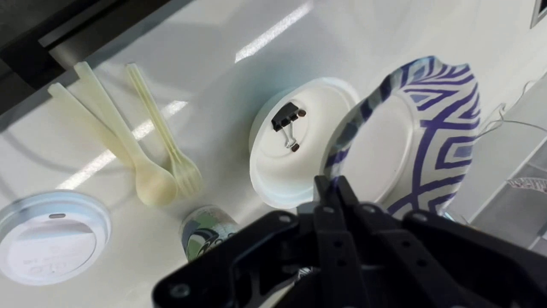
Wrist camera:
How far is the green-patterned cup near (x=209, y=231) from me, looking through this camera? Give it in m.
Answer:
0.327
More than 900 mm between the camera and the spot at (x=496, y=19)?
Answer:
No
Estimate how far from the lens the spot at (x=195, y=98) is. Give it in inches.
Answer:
11.9
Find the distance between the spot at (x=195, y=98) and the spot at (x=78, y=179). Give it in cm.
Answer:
12.4
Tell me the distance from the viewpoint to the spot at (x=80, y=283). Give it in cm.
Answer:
32.2
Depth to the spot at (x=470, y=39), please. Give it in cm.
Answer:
52.4
